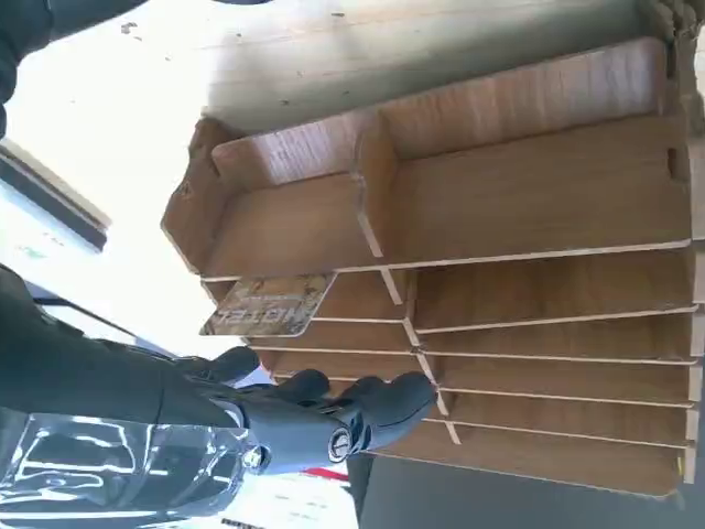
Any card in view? yes
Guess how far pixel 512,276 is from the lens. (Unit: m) 0.190 m
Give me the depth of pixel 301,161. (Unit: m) 0.221 m
